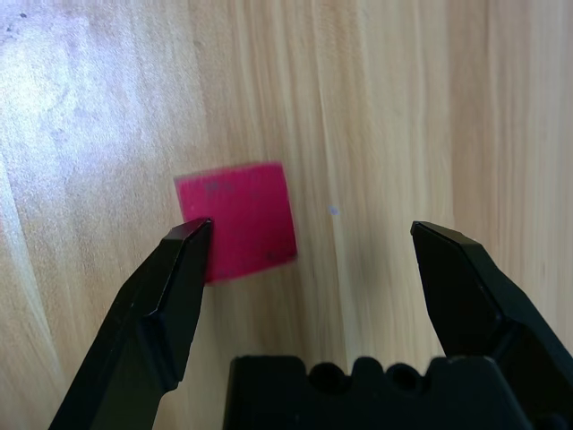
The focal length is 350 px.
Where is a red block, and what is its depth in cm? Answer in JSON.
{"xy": [243, 199], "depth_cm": 15.0}
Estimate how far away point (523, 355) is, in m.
0.076
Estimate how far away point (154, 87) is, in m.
0.149
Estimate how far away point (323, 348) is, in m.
0.186
